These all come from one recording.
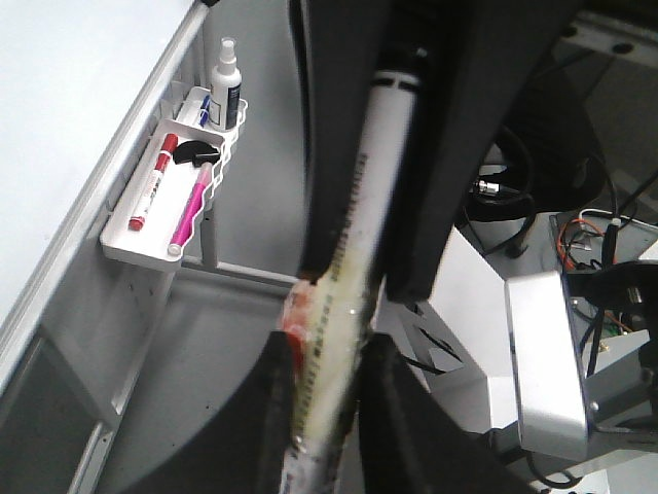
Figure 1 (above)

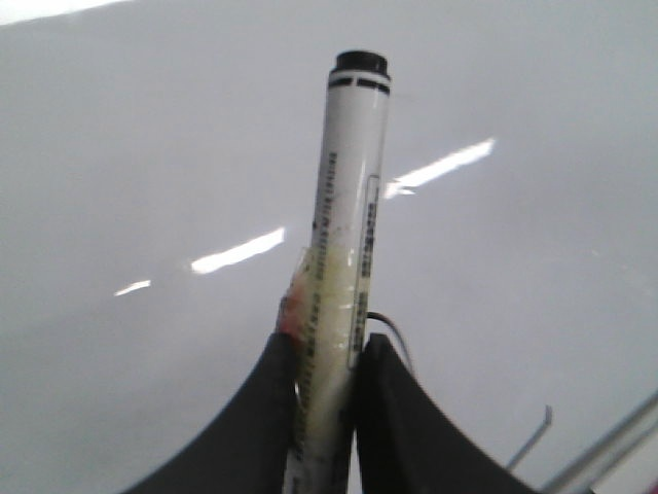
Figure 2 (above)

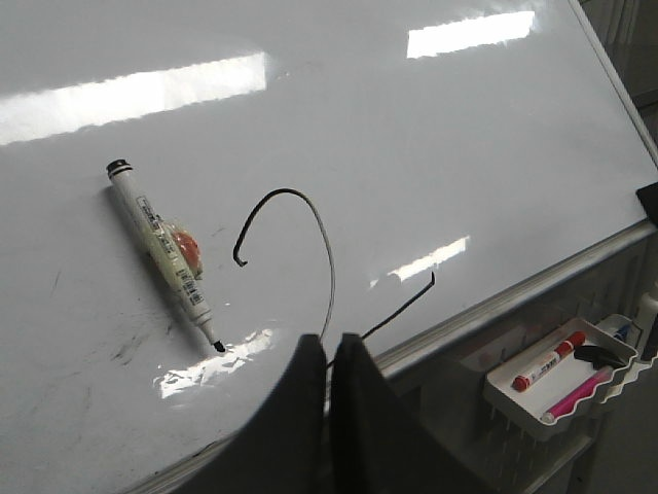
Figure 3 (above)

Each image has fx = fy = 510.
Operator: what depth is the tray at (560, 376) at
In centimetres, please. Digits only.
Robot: 60.2
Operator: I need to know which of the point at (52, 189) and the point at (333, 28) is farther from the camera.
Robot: point at (333, 28)
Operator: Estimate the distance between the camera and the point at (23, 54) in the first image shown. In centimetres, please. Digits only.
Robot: 35.6
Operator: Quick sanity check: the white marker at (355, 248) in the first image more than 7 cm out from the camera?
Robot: yes
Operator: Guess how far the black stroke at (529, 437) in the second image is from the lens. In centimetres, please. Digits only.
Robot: 31.3
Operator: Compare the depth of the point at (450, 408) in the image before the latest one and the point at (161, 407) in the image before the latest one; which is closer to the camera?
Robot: point at (161, 407) in the image before the latest one
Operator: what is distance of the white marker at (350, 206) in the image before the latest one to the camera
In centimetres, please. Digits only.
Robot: 10.2
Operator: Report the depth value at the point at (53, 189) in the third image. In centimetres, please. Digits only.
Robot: 31.2
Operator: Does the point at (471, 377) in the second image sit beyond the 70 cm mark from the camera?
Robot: no
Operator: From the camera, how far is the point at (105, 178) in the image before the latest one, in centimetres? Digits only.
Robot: 21.2
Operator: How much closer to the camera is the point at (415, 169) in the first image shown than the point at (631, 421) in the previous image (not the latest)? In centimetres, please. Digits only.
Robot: 26.3
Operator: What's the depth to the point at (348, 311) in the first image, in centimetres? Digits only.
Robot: 10.0
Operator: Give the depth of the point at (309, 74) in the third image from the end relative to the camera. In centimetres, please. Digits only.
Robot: 9.2
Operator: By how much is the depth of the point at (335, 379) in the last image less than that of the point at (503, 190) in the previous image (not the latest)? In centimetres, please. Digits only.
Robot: 21.8
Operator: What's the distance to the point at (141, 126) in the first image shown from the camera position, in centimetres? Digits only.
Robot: 44.1
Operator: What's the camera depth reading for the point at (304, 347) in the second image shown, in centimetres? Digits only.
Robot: 10.1
